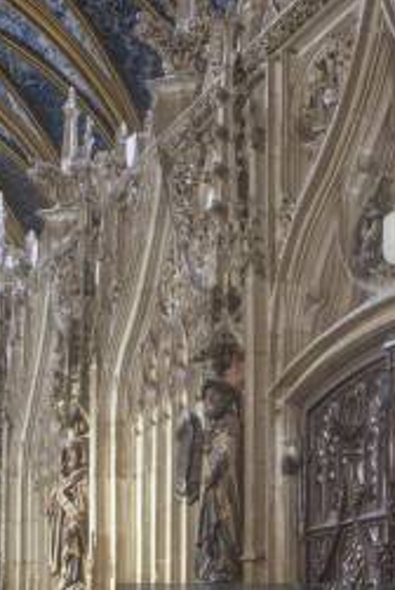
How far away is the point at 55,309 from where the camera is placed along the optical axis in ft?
48.4

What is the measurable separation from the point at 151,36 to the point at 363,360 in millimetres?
3780

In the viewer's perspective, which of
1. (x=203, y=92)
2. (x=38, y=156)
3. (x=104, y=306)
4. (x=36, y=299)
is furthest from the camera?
(x=38, y=156)

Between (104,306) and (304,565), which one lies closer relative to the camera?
(304,565)

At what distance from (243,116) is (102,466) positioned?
3829 millimetres

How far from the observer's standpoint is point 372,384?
29.6 feet

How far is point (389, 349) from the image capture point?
879 cm

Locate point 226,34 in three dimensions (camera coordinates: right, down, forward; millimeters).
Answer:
(201, -1767, 10719)

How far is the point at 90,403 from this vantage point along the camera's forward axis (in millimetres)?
13329

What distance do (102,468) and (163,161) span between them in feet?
9.13

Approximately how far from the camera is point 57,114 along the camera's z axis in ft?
74.6

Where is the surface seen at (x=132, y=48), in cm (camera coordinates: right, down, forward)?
(-83, -315, 2024)

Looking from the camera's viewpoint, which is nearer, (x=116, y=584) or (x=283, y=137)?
(x=283, y=137)

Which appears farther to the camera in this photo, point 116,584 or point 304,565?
point 116,584

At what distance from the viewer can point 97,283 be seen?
535 inches

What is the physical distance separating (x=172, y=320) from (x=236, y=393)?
2295 mm

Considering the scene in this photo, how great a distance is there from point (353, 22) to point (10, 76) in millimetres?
14249

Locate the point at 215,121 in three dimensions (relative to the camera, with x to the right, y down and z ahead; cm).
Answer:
(12, -117, 1061)

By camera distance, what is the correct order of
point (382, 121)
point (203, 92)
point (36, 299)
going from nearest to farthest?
1. point (382, 121)
2. point (203, 92)
3. point (36, 299)

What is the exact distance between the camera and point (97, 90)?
68.2 ft

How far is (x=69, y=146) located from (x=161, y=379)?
11.6 ft

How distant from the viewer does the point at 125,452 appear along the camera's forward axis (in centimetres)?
1293

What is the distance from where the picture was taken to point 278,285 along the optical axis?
9932 millimetres
